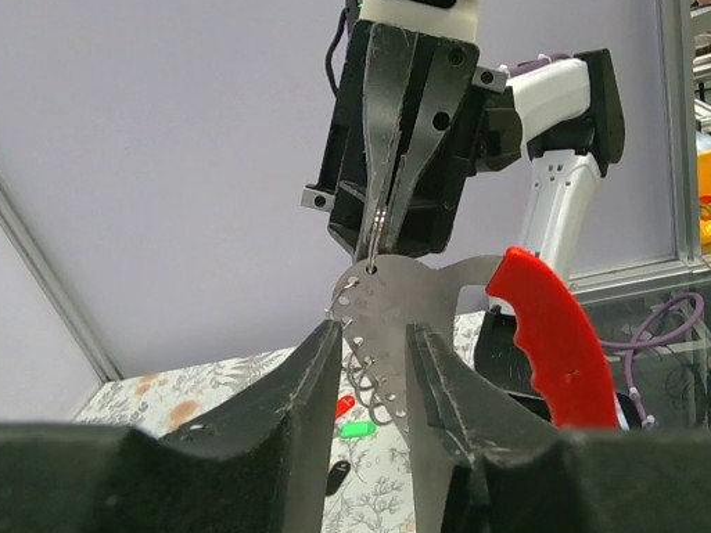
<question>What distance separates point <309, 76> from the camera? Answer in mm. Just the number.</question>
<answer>748</answer>
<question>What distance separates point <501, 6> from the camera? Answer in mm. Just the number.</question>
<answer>666</answer>
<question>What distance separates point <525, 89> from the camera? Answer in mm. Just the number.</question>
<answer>450</answer>
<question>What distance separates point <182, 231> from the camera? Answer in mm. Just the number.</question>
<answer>899</answer>
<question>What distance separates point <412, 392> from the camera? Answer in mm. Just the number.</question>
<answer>126</answer>
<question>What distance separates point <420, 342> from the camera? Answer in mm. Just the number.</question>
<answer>122</answer>
